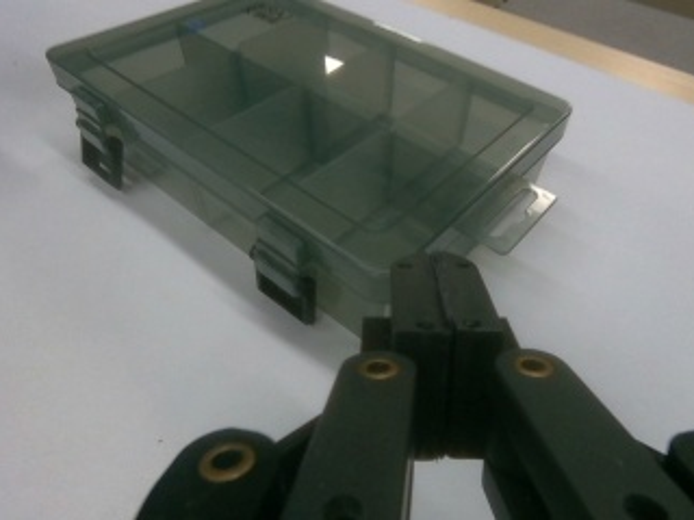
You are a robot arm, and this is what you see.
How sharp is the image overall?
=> The image is somewhat soft and grainy rather than crisp.
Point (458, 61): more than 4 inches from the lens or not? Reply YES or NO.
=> YES
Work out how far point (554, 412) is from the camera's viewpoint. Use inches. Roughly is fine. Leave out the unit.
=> 2
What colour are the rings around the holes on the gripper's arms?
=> The rings are a brassy gold colour.
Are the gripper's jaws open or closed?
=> Closed
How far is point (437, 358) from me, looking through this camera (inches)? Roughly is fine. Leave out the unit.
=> 3
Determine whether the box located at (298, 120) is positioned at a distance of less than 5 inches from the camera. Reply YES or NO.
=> NO
